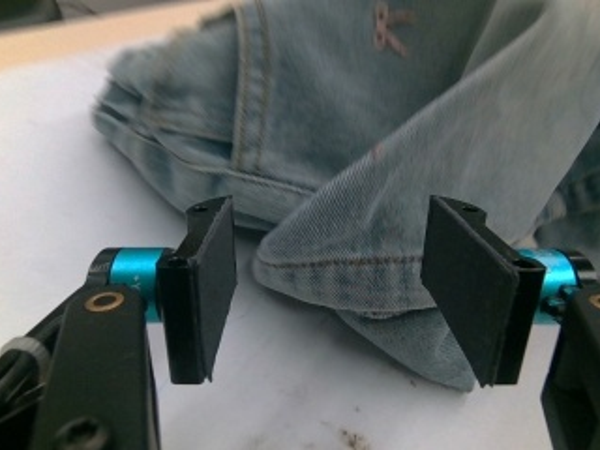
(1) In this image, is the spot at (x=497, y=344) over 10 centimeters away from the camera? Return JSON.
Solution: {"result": false}
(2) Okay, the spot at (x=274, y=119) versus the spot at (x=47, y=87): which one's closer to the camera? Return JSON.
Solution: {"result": "spot at (x=274, y=119)"}
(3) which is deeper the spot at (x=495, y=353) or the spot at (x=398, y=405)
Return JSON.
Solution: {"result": "spot at (x=398, y=405)"}
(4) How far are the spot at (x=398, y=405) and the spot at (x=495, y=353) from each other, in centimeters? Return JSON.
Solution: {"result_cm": 8.2}
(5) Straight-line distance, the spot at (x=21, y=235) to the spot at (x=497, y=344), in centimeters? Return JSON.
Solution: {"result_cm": 16.8}
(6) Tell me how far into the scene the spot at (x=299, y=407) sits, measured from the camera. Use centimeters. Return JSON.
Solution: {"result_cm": 13.9}
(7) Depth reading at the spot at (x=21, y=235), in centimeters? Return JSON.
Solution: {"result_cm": 15.7}
